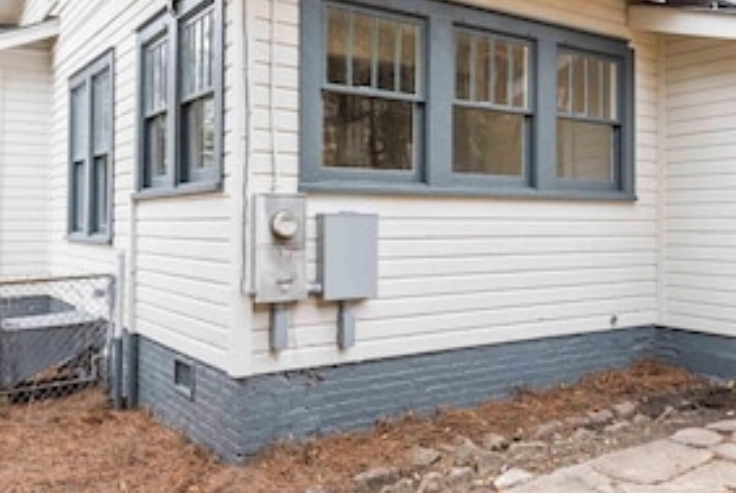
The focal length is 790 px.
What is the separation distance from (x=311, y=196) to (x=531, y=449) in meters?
1.87

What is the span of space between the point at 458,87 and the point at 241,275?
181 centimetres

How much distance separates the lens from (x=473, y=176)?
5.13 meters

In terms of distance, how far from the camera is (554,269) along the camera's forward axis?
5.43m

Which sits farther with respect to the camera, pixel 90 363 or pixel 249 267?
pixel 90 363

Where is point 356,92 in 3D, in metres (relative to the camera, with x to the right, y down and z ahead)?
(-0.05, -0.91, 4.64)

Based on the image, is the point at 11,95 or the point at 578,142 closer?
the point at 578,142

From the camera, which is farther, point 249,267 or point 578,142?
point 578,142

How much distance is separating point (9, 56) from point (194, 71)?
17.6 ft

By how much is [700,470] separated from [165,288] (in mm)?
3499

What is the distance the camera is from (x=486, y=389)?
520 centimetres

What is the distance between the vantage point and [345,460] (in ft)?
14.4

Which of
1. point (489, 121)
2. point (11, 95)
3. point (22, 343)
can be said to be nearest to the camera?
point (489, 121)

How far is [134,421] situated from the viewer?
5.81 meters

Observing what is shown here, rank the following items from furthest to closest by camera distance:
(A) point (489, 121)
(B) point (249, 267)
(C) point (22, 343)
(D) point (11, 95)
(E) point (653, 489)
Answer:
(D) point (11, 95)
(C) point (22, 343)
(A) point (489, 121)
(B) point (249, 267)
(E) point (653, 489)

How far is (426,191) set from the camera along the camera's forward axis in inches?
189

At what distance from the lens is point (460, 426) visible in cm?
482

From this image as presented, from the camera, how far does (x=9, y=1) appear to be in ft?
36.7

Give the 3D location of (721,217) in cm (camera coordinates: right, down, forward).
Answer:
(259, -20, 544)

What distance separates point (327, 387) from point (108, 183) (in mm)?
3600

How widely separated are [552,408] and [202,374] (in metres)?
2.16

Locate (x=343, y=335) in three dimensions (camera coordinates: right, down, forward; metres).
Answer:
(-0.11, 0.49, 4.63)

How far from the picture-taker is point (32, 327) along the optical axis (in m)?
6.46
